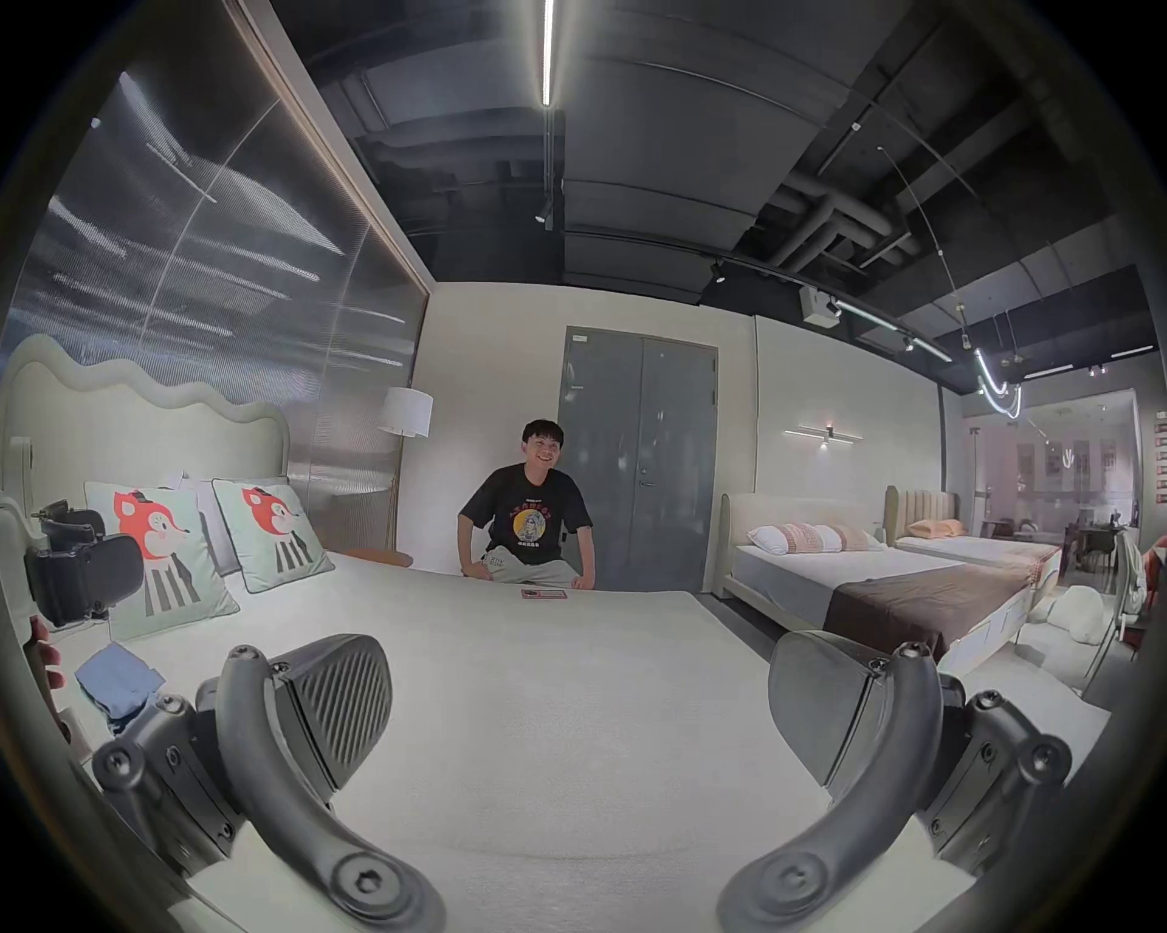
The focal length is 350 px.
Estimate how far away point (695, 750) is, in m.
0.428
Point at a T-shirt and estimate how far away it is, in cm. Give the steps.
Position in the image: (524, 513)
Endpoints: (496, 546), (565, 474)
Size in pixels = sqrt((565 - 496)^2 + (546 - 474)^2) = 100 px
True size: about 50.7 cm
Depth = focal length * true size / size in pixels = 350 * 50.7 / 100 = 177.4 cm
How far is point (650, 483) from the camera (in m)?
2.967
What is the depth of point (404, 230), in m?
2.903
